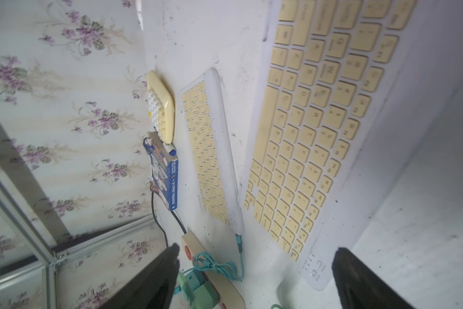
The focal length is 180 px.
**Question:** Camera distance of the beige power strip at 230,301 in m? Answer in a sentence.
**Answer:** From the viewpoint of this photo, the beige power strip at 230,301 is 0.346 metres away.

**Question:** what correction lines the end effector up with the beige power strip at 230,301? horizontal and vertical
Use m. Answer in a sentence.
**Answer:** To line the gripper up with the beige power strip at 230,301, it should move 0.045 metres left and 0.305 metres down.

